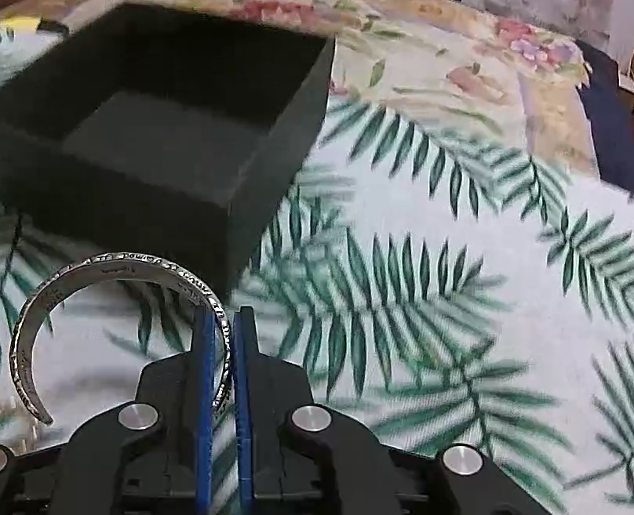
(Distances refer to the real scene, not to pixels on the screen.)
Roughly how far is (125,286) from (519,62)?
1.13 metres

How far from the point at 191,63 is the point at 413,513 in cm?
24.5

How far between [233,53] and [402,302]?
0.504 feet

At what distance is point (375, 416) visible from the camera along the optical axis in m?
0.17

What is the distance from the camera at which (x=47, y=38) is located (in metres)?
0.31

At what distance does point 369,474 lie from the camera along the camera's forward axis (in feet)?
0.24

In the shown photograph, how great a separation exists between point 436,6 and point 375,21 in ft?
0.76

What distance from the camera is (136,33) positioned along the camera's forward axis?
0.789 feet

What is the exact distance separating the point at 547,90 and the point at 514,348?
38.55 inches

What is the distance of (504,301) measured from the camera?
20.5cm

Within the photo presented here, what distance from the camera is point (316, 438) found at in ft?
0.26

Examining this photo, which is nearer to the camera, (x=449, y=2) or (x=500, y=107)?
(x=500, y=107)

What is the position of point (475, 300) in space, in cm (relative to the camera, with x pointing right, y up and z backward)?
(7.0, -2.0, -20.4)

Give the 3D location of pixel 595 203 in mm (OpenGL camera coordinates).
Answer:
(170, 27, -257)

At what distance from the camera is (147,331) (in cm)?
17.5

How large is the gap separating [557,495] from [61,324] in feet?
0.67

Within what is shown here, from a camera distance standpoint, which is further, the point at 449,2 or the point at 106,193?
the point at 449,2

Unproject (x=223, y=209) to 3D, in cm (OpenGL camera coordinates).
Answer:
(-2.8, 1.5, -14.5)

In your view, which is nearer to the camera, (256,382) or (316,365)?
(256,382)

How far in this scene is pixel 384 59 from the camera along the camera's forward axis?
3.061ft

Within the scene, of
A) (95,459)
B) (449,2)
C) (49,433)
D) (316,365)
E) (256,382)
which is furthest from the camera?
(449,2)

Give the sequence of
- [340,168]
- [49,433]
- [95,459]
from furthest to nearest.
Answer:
[340,168] → [49,433] → [95,459]

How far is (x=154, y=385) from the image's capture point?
91 millimetres
